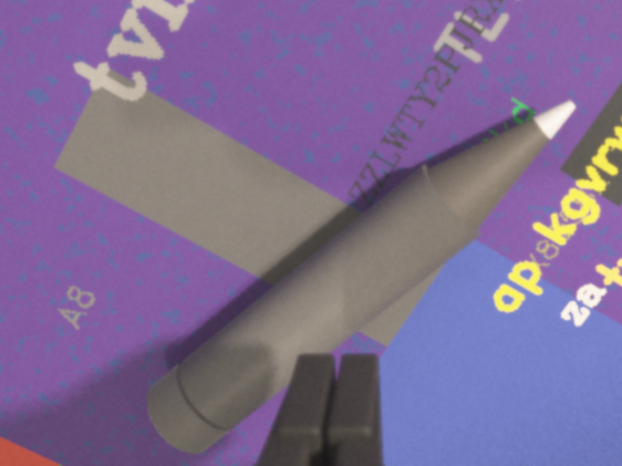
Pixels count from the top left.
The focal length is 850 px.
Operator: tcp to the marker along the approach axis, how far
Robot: Approximately 3 centimetres
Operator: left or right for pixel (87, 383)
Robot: Left
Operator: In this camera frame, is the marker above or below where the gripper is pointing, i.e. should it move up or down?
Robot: Up
